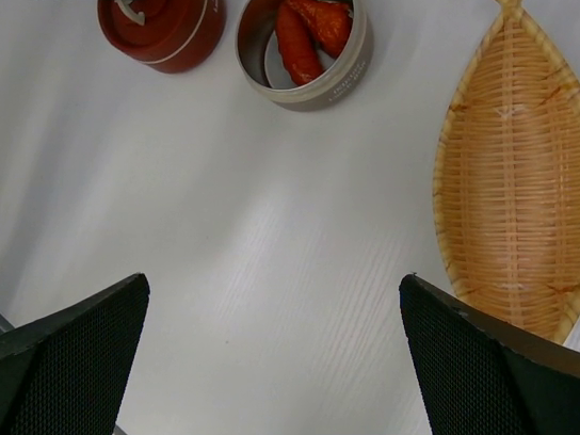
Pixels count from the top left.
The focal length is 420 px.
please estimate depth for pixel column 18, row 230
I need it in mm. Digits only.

550

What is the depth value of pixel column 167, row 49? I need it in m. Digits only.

0.408

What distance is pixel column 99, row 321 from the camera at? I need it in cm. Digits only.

10.7

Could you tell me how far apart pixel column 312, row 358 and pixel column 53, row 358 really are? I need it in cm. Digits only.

30.8

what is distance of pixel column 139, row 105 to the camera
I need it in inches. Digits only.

18.9

